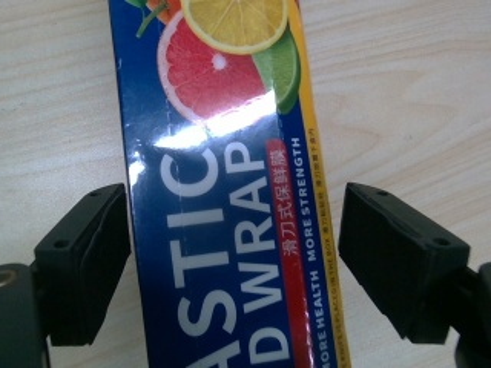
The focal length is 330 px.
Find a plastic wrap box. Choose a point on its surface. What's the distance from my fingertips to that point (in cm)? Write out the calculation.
Where the fingertips would meet: pixel (231, 206), depth ≈ 11.4 cm
Plastic wrap box: pixel (223, 201), depth ≈ 8.1 cm
Forward = object depth - fingertip depth = 8.1 - 11.4 = -3.3 cm
Right of the fingertips ≈ -0.5 cm
Down from the fingertips ≈ -0.3 cm
Straight-line distance = √(forward² + right² + down²) = √((-3.3)² + (-0.5)² + (-0.3)²) = 3.4 cm
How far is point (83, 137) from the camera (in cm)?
13.1
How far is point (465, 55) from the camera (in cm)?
16.0
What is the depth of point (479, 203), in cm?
15.5
